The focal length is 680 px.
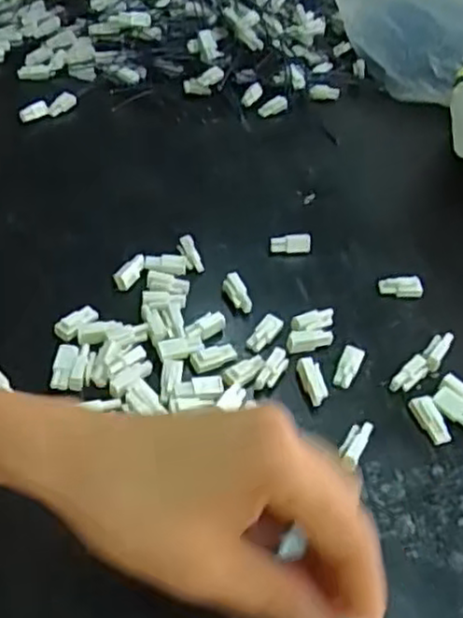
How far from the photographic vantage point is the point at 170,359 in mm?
366

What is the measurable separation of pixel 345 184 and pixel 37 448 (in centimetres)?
34.5

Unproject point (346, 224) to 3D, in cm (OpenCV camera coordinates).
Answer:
(7.9, -5.9, 47.6)

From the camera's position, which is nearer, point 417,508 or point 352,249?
point 417,508

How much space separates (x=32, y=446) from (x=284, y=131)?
0.397m

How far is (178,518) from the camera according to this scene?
0.227 meters

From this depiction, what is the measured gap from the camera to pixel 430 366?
38.6 centimetres

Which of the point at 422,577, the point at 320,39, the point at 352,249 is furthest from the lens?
the point at 320,39

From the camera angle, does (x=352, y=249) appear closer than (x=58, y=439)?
No

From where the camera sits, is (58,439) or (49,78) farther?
(49,78)

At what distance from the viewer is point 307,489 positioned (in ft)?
0.756

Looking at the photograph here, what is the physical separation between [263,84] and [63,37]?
7.36 inches

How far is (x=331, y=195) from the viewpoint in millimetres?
500

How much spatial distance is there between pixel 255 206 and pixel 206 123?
114 mm

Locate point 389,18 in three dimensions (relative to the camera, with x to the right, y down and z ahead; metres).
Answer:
(0.133, -0.246, 0.572)

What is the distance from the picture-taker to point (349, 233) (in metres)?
0.472

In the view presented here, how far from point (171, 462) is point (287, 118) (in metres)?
0.410

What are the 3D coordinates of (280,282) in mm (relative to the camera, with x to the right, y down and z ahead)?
(30, -17, 431)

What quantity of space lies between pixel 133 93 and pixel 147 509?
1.365 ft

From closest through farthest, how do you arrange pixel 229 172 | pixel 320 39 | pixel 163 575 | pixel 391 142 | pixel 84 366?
pixel 163 575 < pixel 84 366 < pixel 229 172 < pixel 391 142 < pixel 320 39

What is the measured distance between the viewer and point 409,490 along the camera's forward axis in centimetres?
33.9

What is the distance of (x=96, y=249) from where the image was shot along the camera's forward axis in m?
0.946

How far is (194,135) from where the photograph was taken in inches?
21.48
